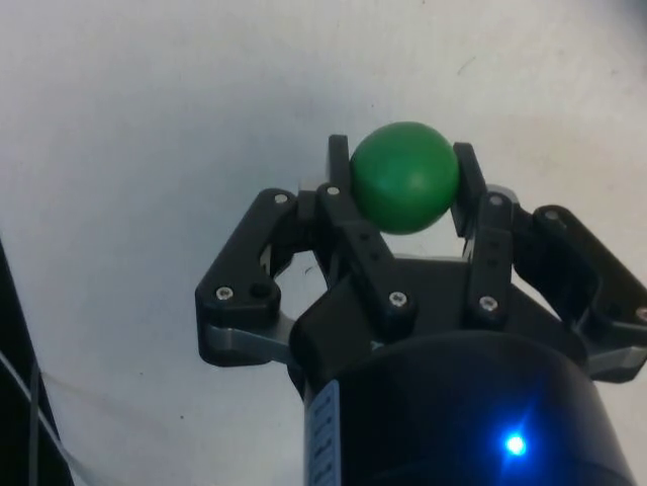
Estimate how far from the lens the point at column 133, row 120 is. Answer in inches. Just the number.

14.9

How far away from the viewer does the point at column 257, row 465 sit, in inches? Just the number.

23.1

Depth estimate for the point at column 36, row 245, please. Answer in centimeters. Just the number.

44.5

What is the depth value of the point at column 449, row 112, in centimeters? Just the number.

36.1

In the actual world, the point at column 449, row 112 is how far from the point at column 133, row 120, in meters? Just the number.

0.191

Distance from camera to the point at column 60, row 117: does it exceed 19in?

No.

